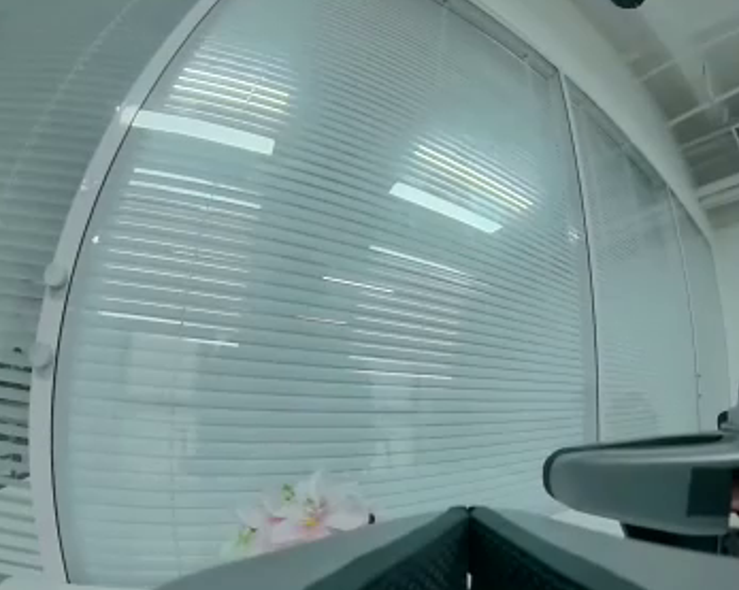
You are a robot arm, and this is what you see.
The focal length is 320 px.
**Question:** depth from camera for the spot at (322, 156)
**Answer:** Roughly 20.8 inches.

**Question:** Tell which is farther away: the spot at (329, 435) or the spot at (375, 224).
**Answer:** The spot at (375, 224).

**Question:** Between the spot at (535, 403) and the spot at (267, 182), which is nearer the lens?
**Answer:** The spot at (267, 182).

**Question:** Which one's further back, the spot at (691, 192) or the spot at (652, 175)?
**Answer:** The spot at (691, 192).

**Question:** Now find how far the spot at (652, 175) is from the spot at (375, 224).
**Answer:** Roughly 60.6 inches.

